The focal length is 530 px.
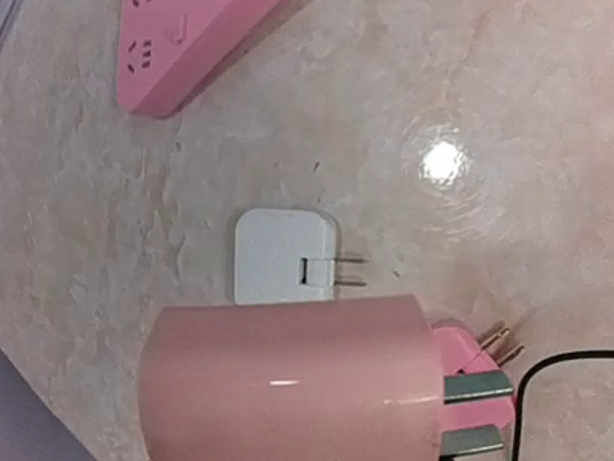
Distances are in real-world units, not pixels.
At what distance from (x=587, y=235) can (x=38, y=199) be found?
379 mm

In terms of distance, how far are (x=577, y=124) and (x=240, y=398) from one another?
236 mm

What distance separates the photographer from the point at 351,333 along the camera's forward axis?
0.245ft

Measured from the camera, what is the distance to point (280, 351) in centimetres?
7.2

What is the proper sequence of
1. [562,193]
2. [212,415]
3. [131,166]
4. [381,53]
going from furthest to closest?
[131,166]
[381,53]
[562,193]
[212,415]

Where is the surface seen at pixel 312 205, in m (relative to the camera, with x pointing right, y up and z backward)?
(0.003, 0.014, -0.296)

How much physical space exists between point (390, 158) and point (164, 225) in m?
0.151

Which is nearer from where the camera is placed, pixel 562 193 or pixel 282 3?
pixel 562 193

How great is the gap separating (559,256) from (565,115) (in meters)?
0.071

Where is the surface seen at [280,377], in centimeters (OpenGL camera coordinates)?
(-0.3, -2.0, -7.0)

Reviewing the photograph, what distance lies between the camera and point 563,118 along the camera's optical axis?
0.795 ft

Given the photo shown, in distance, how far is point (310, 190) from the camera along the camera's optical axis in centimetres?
29.6

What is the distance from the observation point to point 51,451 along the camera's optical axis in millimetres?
411

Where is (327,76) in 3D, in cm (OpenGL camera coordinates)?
(1.2, 8.5, -28.7)

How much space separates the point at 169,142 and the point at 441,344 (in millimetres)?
205

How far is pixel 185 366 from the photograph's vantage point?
0.071 metres

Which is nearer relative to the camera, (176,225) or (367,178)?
(367,178)

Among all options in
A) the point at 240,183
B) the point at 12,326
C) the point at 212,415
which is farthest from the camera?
the point at 12,326

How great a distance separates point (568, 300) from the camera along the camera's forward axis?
0.816 feet

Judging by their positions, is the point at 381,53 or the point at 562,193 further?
the point at 381,53

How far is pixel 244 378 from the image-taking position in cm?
7.0

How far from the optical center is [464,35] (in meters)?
0.257

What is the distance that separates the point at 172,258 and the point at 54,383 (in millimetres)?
171
